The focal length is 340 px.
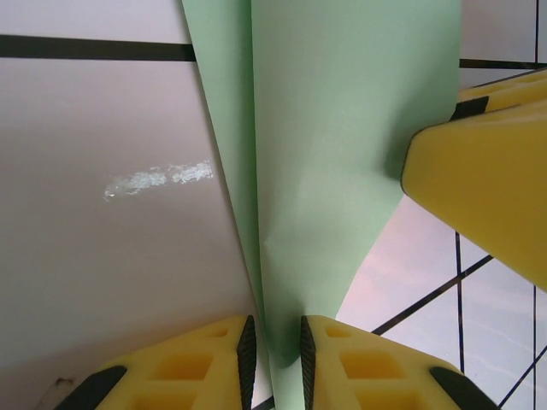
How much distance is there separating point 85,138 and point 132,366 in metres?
0.05

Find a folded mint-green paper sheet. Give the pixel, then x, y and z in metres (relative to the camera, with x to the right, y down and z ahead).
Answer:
(343,155), at (0.019, -0.014, 0.091)

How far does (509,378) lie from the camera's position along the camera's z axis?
21.3 cm

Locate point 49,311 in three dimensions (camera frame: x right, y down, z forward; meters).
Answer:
(-0.045, 0.021, 0.067)

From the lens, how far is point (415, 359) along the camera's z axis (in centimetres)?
6.7

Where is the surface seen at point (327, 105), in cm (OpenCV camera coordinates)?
(1.4, -2.6, 8.6)

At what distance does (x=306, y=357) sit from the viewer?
91 millimetres

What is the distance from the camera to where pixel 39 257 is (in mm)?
66

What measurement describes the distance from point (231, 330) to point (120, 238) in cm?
3.3

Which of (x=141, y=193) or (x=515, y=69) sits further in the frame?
(x=515, y=69)

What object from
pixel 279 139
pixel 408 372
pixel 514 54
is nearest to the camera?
pixel 408 372

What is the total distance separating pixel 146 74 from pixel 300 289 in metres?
0.07

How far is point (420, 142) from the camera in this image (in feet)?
0.26

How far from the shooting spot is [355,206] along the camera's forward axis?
9.8 centimetres

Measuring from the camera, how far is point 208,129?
0.08 metres

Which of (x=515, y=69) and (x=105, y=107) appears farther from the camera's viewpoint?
(x=515, y=69)

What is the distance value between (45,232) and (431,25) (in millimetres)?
99

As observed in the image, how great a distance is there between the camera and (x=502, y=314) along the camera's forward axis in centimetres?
19.9
